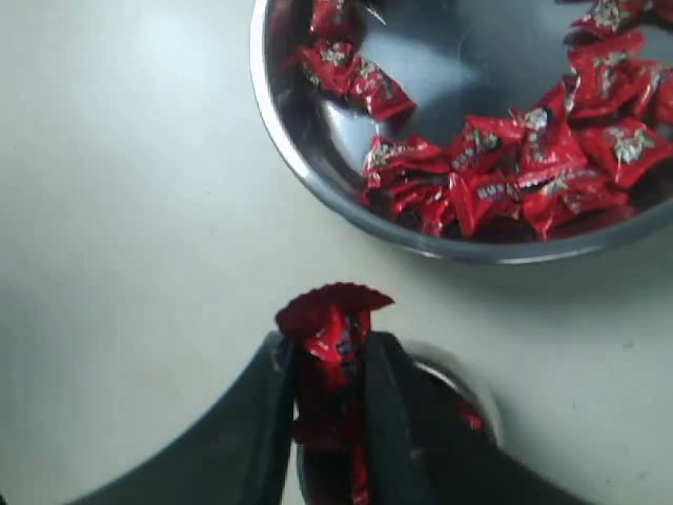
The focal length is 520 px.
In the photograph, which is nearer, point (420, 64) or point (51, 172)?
point (420, 64)

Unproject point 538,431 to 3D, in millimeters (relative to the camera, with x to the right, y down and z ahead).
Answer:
(89, 88, 229)

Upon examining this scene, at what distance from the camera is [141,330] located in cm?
28.5

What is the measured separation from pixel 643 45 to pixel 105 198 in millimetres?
291

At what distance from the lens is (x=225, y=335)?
0.272 metres

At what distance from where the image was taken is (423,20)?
0.274 meters

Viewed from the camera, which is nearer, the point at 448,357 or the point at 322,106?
the point at 448,357

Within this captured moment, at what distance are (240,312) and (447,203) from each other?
12.2 cm

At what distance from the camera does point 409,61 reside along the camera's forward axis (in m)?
0.271

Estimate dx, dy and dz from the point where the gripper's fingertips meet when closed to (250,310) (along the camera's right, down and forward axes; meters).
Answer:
(-0.043, 0.010, 0.151)

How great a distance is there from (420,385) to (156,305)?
8.97 inches

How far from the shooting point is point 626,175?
0.207 meters

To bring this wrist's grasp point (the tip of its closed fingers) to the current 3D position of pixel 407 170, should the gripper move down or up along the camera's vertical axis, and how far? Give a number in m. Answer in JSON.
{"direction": "up", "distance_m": 0.060}

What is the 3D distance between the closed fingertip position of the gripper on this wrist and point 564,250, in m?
0.115

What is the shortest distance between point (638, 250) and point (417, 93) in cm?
12.6

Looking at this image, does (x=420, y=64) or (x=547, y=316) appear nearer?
(x=547, y=316)

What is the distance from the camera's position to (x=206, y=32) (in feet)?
1.016

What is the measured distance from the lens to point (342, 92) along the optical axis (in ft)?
0.842

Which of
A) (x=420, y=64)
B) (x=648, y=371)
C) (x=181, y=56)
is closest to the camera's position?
(x=648, y=371)

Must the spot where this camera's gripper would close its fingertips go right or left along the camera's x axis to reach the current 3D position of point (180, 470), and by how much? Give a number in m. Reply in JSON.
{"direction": "left", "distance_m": 0.019}

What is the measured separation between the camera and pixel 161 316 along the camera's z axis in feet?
0.929

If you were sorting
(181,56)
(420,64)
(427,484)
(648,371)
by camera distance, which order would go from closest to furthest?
(427,484), (648,371), (420,64), (181,56)

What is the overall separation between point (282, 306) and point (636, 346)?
0.163 m

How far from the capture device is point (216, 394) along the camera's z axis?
268 millimetres

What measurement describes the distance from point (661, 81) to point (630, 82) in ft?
0.040

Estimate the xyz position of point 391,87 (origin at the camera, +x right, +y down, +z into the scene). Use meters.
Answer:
(0.028, -0.070, 0.255)

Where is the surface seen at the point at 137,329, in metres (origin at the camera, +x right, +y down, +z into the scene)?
(-0.108, 0.054, 0.285)
